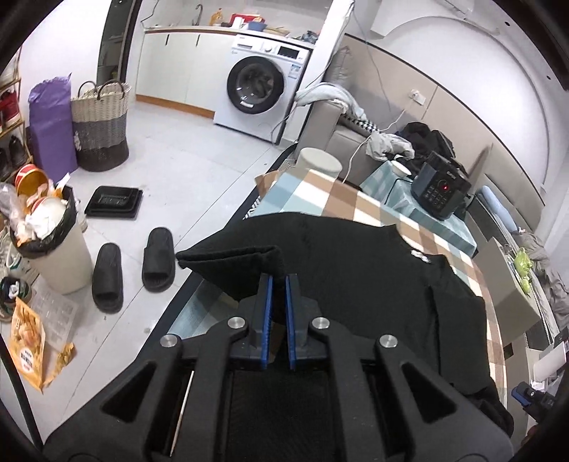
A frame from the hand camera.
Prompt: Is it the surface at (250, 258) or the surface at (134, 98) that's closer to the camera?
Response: The surface at (250, 258).

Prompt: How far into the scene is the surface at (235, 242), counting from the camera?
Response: 0.27 meters.

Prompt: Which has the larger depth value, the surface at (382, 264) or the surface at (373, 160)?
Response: The surface at (373, 160).

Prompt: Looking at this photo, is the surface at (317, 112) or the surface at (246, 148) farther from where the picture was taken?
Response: The surface at (246, 148).

